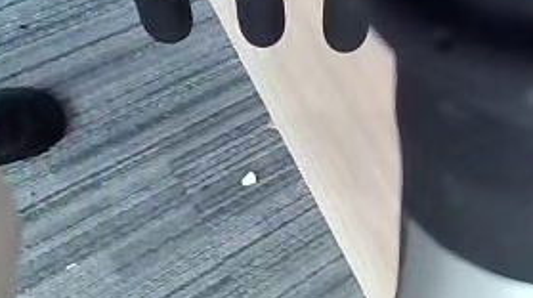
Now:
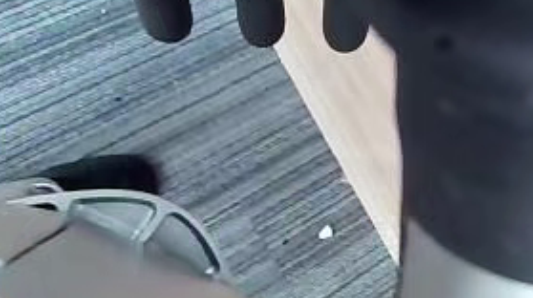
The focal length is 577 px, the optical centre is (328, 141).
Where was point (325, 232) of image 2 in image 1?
[249, 178]
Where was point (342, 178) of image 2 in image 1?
[269, 124]
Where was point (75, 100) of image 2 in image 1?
out of view
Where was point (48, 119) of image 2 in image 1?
out of view
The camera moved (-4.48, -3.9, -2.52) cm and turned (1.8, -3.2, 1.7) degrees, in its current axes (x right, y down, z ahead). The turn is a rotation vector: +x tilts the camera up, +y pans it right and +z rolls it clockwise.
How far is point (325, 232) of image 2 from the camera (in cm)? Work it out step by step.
In image 1: (249, 178)
Lens distortion: small
With the camera's turn undone = (249, 178) rotated by (-1.8, 3.2, -1.7) degrees = (283, 198)
Parallax in x = 283 − 325 = -42 px
Pixels from centre = 283 − 328 = -45 px
Depth = (focal length × move right − pixels from centre × move ahead) ÷ parallax = (577 × (-4.48) − (-45) × (-2.52)) ÷ (-42) = (-2584.96 − 113.4) ÷ (-42) = -2698.36 ÷ (-42) = 64.2 cm
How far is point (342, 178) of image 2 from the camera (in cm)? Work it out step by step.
In image 1: (269, 124)
Lens distortion: small
With the camera's turn undone = (269, 124) rotated by (-1.8, 3.2, -1.7) degrees = (301, 143)
Parallax in x = 301 − 342 = -41 px
Pixels from centre = 301 − 328 = -27 px
Depth = (focal length × move right − pixels from centre × move ahead) ÷ parallax = (577 × (-4.48) − (-27) × (-2.52)) ÷ (-41) = (-2584.96 − 68.04) ÷ (-41) = -2653 ÷ (-41) = 64.7 cm
